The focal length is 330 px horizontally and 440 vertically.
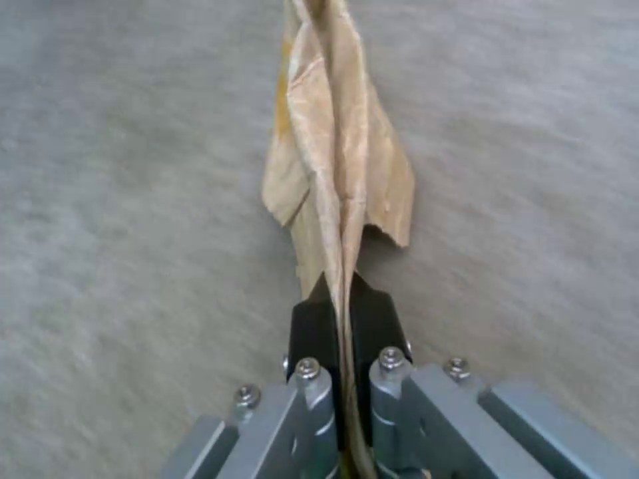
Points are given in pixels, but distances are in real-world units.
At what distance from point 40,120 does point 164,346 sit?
149mm

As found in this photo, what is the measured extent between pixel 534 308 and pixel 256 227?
13.7cm

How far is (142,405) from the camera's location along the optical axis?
5.55 inches

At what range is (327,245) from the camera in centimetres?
11.1

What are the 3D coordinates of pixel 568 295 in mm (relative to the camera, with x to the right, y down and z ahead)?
(117, 21, 153)

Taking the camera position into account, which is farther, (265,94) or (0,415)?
(265,94)

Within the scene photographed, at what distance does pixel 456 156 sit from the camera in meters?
0.183

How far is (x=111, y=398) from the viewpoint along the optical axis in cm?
14.2

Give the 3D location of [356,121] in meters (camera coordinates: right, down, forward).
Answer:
(0.015, -0.034, 0.129)

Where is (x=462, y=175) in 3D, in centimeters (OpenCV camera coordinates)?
(7.8, -2.5, 17.8)

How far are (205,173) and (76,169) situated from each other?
7.7 cm

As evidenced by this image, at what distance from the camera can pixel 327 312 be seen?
0.335ft

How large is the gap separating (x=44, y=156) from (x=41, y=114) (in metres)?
0.028

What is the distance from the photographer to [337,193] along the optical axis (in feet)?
0.405

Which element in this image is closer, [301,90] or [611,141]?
[301,90]

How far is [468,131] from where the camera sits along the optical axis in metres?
0.189

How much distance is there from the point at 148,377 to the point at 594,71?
0.284 m

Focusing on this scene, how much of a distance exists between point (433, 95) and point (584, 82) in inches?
3.71

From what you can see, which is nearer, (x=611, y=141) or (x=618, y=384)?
(x=618, y=384)

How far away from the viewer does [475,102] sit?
0.197 metres

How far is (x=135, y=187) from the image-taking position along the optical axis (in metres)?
0.182
